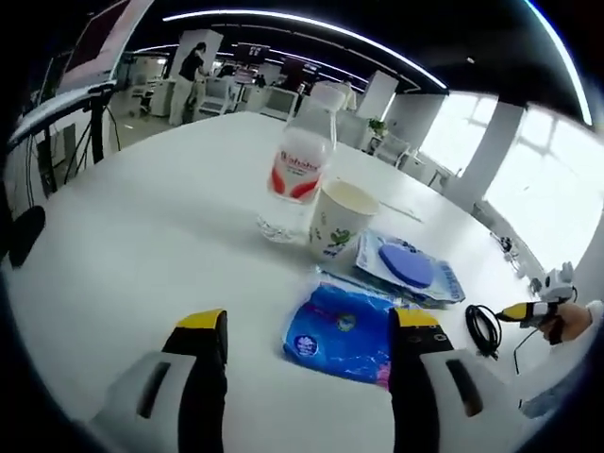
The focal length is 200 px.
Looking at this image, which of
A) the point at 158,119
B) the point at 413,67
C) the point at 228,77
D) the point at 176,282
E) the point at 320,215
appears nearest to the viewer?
the point at 176,282

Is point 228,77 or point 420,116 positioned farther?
point 420,116

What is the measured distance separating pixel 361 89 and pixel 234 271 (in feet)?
20.706

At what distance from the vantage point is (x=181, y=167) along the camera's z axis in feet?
0.938

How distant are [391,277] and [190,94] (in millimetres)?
3667

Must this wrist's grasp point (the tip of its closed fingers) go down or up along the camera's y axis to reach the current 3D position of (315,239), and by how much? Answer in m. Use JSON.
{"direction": "up", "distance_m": 0.033}

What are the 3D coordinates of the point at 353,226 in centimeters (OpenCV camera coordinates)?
(4.5, 0.3, 19.8)

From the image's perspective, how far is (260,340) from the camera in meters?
0.137

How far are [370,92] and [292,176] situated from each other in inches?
228.74

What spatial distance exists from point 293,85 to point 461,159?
3125mm

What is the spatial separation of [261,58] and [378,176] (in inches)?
135.44

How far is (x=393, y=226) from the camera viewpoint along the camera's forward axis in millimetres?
390

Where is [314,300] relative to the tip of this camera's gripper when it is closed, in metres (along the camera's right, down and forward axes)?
(0.007, 0.011, 0.027)

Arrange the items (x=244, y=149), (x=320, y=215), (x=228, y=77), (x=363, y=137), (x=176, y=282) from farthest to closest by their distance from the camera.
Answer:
1. (x=228, y=77)
2. (x=363, y=137)
3. (x=244, y=149)
4. (x=320, y=215)
5. (x=176, y=282)

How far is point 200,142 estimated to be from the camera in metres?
0.394

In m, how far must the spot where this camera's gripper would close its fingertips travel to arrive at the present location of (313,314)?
0.042

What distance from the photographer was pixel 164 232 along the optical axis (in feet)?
0.583

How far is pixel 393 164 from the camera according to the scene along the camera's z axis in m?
3.071

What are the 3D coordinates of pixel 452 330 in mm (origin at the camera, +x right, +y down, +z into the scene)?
(212, 158, 203)

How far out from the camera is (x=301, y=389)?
0.113 metres

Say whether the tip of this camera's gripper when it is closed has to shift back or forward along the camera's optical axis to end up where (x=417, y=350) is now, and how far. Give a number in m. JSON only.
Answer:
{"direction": "back", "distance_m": 0.062}

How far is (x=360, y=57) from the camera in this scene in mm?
3827

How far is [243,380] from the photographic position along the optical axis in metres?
0.105

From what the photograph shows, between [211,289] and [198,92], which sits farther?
[198,92]

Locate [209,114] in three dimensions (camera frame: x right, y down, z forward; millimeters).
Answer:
(-1451, -1586, 2315)

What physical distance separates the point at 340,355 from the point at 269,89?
8.772 feet
